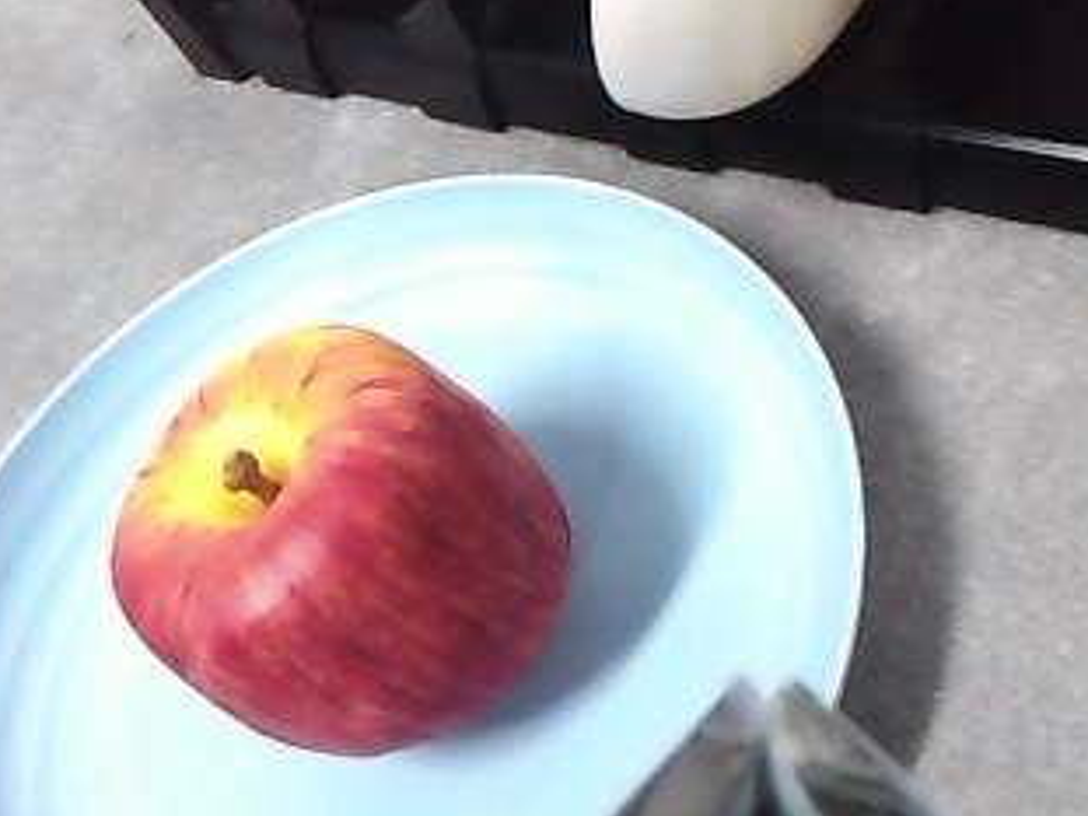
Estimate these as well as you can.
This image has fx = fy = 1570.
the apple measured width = 74 mm
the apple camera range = 248 mm
